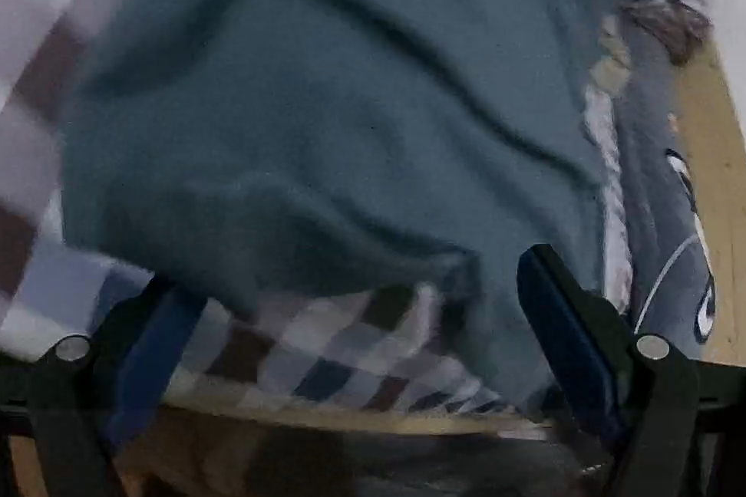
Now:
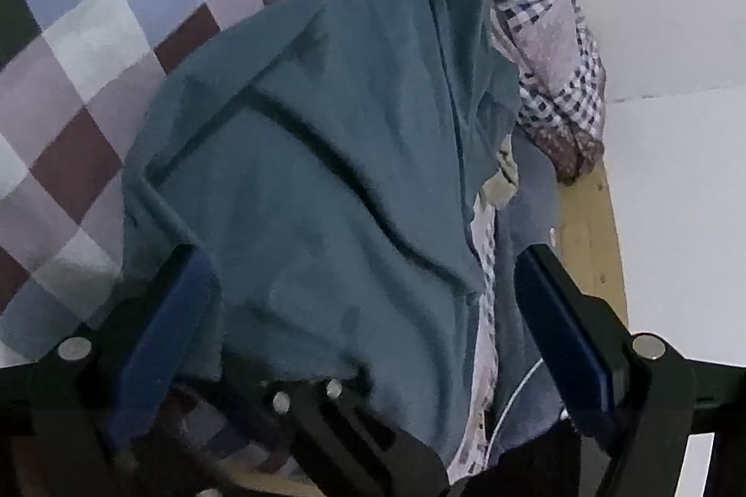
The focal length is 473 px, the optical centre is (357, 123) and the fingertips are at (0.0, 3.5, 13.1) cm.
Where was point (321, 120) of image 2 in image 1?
out of view
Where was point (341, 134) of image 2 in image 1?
[396, 5]
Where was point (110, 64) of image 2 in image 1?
out of view
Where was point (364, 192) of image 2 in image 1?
[442, 71]
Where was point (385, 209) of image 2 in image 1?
[473, 91]
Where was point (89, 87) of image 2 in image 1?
out of view
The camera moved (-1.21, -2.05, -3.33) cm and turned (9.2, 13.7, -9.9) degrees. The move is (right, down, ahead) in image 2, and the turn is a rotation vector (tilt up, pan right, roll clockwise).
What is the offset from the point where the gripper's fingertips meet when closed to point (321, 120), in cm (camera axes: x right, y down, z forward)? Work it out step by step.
In image 1: out of view, so can't triangulate
Depth ~ 19.3 cm
Right of the camera = (x - centre x) * depth / focal length = (321 - 357) * 19.3 / 473 = -1.5 cm
Down from the camera = (y - centre y) * depth / focal length = (120 - 123) * 19.3 / 473 = -0.1 cm
From the fingertips = (right, down, depth) - fingertips = (-1.5, -0.1, 19.3) - (0.0, 3.5, 13.1) = (-1.5, -3.6, 6.2) cm
Would closing now pinch that exact spot? no
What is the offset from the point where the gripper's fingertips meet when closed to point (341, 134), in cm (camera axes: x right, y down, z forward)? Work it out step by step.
In image 1: (396, 5)
Lens distortion: small
With the camera's turn undone = (396, 5) rotated by (-9.2, -13.7, 9.9) degrees = (296, 81)
Disparity in y = 81 - 134 = -53 px
Pixels from centre = 81 - 123 = -42 px
Depth = (focal length * move down - pixels from centre * move ahead) / disparity = (473 * (-2.05) - (-42) * (-3.33)) / (-53) = (-969.65 - 139.86) / (-53) = -1109.51 / (-53) = 20.9 cm
Right of the camera = (x - centre x) * depth / focal length = (341 - 357) * 20.9 / 473 = -0.7 cm
Down from the camera = (y - centre y) * depth / focal length = (134 - 123) * 20.9 / 473 = 0.5 cm
From the fingertips = (right, down, depth) - fingertips = (-0.7, 0.5, 20.9) - (0.0, 3.5, 13.1) = (-0.7, -3.0, 7.8) cm
Would closing now pinch that exact spot? no
